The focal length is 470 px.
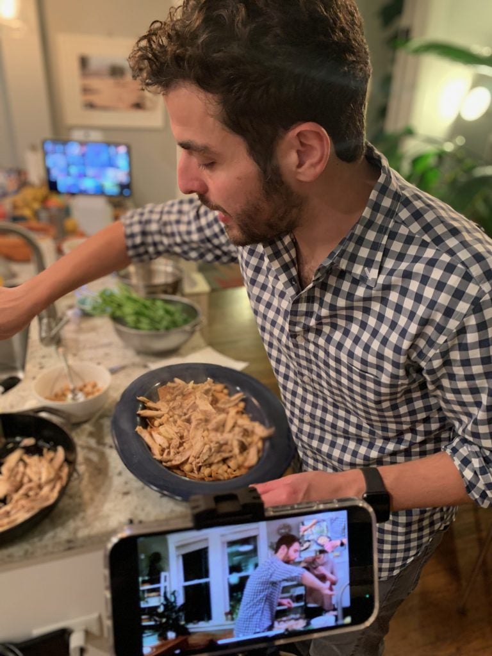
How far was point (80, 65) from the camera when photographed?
3.12 meters

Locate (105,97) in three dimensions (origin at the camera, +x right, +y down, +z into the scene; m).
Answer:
(-0.92, -1.51, 3.07)

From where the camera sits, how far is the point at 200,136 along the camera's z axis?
1.69 ft

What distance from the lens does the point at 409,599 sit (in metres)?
0.92

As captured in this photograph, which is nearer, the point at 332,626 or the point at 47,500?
the point at 332,626

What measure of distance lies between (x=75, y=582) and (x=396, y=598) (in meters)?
0.61

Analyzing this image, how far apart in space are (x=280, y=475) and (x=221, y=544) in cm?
18

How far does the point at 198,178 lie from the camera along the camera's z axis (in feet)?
1.82

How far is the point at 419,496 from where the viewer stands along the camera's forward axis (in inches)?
23.1

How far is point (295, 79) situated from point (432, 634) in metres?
0.96

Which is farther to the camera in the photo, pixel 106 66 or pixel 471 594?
pixel 106 66

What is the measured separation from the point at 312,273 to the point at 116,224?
1.59 ft

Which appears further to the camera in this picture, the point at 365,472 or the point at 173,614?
the point at 365,472

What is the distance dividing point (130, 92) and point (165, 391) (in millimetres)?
2835

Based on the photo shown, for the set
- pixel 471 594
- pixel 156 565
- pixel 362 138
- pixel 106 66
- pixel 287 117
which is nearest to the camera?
pixel 156 565

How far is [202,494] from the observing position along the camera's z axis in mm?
420

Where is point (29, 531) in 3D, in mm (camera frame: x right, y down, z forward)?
(-405, 380, 878)

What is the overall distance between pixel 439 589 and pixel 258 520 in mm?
820

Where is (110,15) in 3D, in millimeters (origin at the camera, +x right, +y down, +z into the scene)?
(-814, -1880, 2824)

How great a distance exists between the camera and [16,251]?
1.91 meters

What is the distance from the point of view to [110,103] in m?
3.10

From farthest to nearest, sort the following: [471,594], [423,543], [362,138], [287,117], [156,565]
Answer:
[471,594], [423,543], [362,138], [287,117], [156,565]

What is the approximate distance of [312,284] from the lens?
25.4 inches
